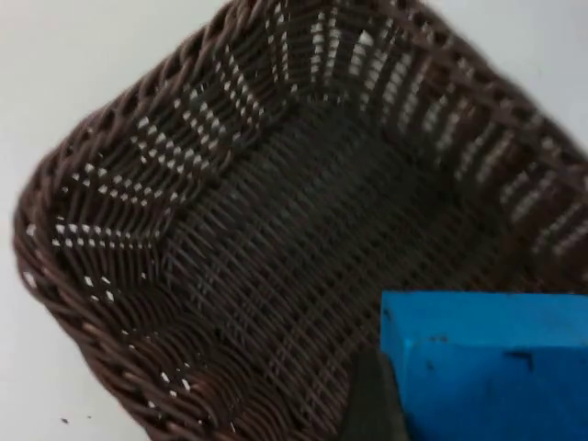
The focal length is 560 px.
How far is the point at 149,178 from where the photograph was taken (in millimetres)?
257

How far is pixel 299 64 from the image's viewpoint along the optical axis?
26.4 cm

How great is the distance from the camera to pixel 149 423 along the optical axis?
20.4cm

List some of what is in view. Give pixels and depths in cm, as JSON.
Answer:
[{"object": "blue cube", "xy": [486, 367], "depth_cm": 9.3}]

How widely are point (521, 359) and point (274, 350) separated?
6.93 inches

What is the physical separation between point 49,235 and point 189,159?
73mm

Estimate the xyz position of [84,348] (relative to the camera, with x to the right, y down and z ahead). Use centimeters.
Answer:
(-7.9, 4.3, 21.4)

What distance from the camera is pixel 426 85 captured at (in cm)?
24.8

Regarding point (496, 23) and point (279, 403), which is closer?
point (279, 403)

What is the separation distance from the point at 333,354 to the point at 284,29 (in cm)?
14.7

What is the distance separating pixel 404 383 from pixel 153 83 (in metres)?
0.182

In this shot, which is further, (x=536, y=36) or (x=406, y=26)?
(x=536, y=36)

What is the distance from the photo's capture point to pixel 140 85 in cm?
23.4

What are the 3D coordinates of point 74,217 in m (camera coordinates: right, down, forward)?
(-0.091, -0.008, 0.235)

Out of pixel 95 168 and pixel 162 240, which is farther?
pixel 162 240

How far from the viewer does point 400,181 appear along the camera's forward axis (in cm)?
27.6

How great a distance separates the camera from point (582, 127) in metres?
0.294

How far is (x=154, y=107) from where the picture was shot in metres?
0.235
